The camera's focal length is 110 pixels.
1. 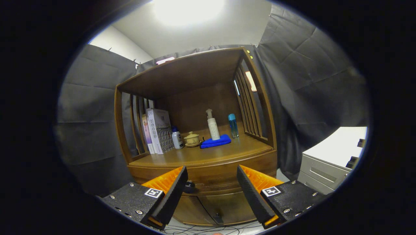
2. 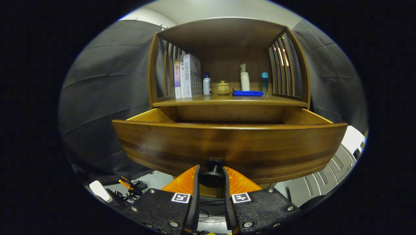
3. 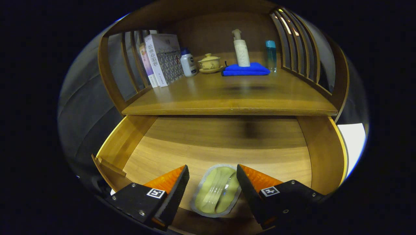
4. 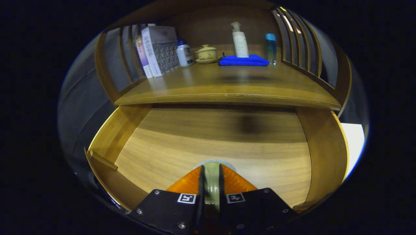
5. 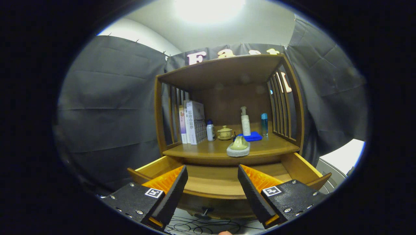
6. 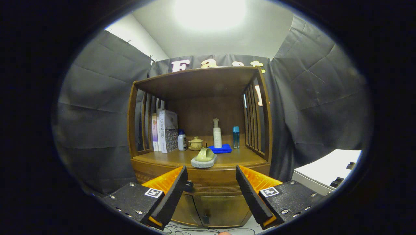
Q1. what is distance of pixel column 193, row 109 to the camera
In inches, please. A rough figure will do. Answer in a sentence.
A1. Looking through the camera, pixel column 193, row 109 is about 28 inches away.

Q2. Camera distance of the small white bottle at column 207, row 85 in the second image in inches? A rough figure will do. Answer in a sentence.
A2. The small white bottle at column 207, row 85 in the second image sits 20 inches from the camera.

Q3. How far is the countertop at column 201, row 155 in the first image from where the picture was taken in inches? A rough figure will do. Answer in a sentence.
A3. The countertop at column 201, row 155 in the first image is at a depth of 14 inches.

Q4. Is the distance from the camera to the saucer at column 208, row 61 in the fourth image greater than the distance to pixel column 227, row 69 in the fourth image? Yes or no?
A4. Yes.

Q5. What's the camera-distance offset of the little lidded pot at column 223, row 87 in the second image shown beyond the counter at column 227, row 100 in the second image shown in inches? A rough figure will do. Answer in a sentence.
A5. Relative to the counter at column 227, row 100 in the second image shown, the little lidded pot at column 223, row 87 in the second image shown is further back by 8 inches.

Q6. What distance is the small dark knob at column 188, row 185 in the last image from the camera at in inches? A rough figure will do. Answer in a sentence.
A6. The z-distance from the camera to the small dark knob at column 188, row 185 in the last image is 11 inches.

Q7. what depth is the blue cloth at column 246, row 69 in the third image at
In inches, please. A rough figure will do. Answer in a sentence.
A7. In camera coordinates, the blue cloth at column 246, row 69 in the third image has a depth of 10 inches.

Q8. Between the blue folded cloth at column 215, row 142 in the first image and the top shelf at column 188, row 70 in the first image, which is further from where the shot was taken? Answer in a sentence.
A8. Of the top shelf at column 188, row 70 in the first image and the blue folded cloth at column 215, row 142 in the first image, the more distant from the viewpoint is the blue folded cloth.

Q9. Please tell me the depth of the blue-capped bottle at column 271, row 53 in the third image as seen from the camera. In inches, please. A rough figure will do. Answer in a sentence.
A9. The z-distance from the camera to the blue-capped bottle at column 271, row 53 in the third image is 10 inches.

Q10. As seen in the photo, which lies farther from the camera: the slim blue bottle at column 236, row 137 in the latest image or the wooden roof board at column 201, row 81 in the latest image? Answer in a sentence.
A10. Of the slim blue bottle at column 236, row 137 in the latest image and the wooden roof board at column 201, row 81 in the latest image, the camera is farther from the slim blue bottle.

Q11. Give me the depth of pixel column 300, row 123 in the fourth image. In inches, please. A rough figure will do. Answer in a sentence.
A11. Pixel column 300, row 123 in the fourth image appears at a camera distance of 8 inches.

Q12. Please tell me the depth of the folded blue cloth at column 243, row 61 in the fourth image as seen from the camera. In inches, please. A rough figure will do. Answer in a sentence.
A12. Along the camera's viewing axis, the folded blue cloth at column 243, row 61 in the fourth image is 9 inches out.

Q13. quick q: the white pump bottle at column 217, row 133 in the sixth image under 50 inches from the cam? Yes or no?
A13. Yes.

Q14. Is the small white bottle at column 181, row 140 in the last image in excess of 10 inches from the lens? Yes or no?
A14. Yes.

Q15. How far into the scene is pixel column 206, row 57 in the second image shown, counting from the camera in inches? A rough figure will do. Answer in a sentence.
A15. Pixel column 206, row 57 in the second image shown has a depth from the camera of 23 inches.

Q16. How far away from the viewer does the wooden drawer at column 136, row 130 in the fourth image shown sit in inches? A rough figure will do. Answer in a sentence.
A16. The wooden drawer at column 136, row 130 in the fourth image shown has a depth from the camera of 11 inches.

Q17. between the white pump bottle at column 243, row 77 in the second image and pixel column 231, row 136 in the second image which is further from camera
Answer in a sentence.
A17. Between the white pump bottle at column 243, row 77 in the second image and pixel column 231, row 136 in the second image, the greater distance from the camera belongs to the white pump bottle at column 243, row 77 in the second image.

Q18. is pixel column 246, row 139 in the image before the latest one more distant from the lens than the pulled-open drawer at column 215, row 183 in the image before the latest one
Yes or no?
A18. Yes.

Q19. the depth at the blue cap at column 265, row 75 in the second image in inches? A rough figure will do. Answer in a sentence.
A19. From where the picture was taken, the blue cap at column 265, row 75 in the second image is about 18 inches away.

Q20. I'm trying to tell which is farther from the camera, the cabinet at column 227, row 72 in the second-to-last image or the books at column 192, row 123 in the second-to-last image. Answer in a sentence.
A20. From the camera's viewpoint, the farther of the cabinet at column 227, row 72 in the second-to-last image and the books at column 192, row 123 in the second-to-last image is the books.

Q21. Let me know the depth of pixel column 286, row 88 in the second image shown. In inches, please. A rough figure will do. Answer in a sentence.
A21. Pixel column 286, row 88 in the second image shown sits 14 inches from the camera.

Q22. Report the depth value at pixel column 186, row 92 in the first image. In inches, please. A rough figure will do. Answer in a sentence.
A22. Seen from the camera, pixel column 186, row 92 in the first image lies at a depth of 26 inches.

